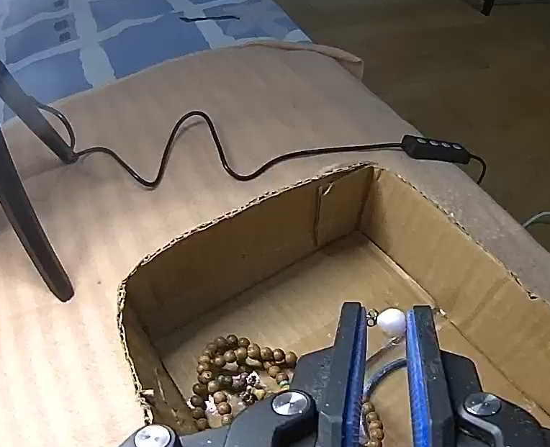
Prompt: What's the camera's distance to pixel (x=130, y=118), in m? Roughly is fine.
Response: 0.39

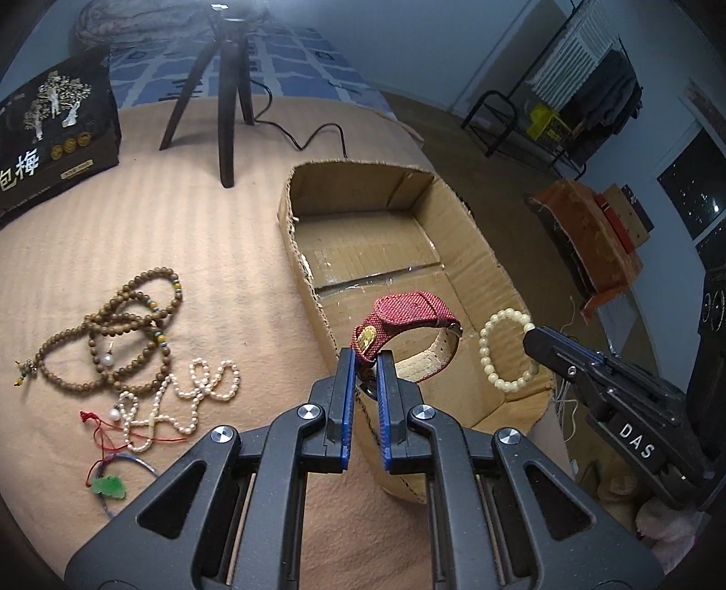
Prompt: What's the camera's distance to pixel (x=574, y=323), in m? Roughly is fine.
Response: 0.99

